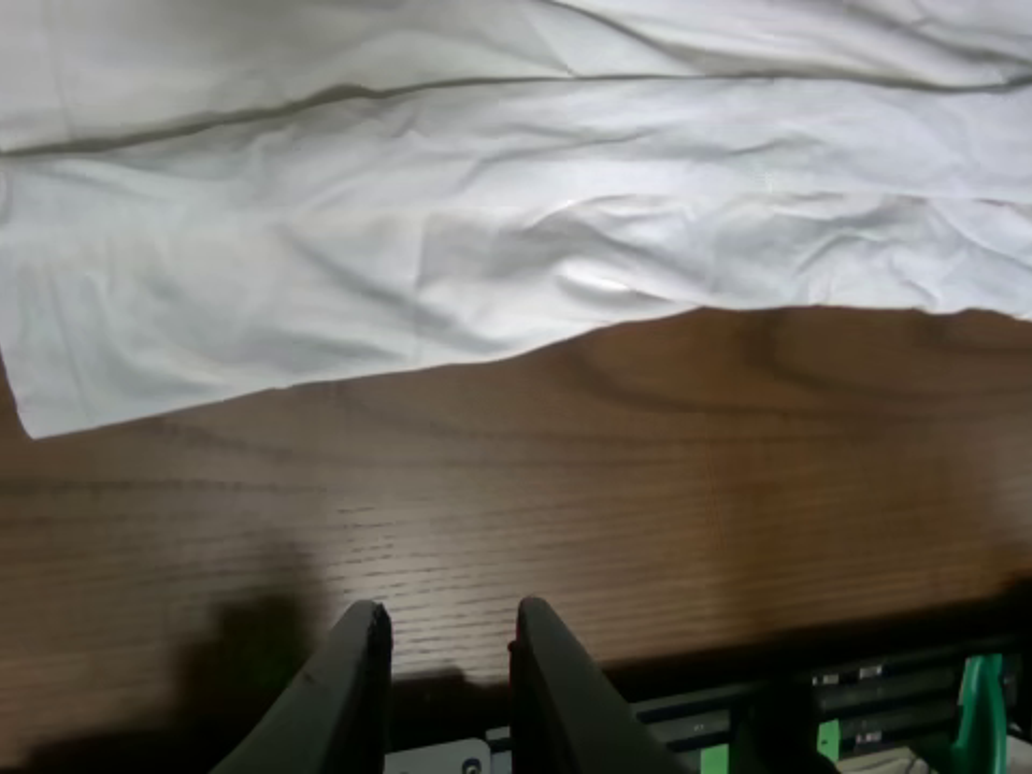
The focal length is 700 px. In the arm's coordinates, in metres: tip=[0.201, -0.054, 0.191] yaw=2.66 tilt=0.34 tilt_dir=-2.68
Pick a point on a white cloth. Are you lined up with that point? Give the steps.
White cloth: at (426, 226)
Where the gripper would land: (334, 382)
Error right in the image ≈ 0.038 m
Error up in the image ≈ 0.064 m
Image right, in the arm's axes = (cos(yaw), sin(yaw)) = (cos(2.66), sin(2.66)) = (-0.886, 0.463)
Image up, in the arm's axes = (-sin(yaw), cos(yaw)) = (-0.463, -0.886)
Move = error right * image right + error up * image up = 0.038 * (-0.886, 0.463) + 0.064 * (-0.463, -0.886) = (-0.063, -0.039) m
Goal = tip + move = (0.201, -0.054) + (-0.063, -0.039) = (0.138, -0.093) m
Length of the move = sqrt((-0.063)^2 + (-0.039)^2) = 0.074 m
Lined up (within 0.02 m)? 0.074 >= 0.02, so no
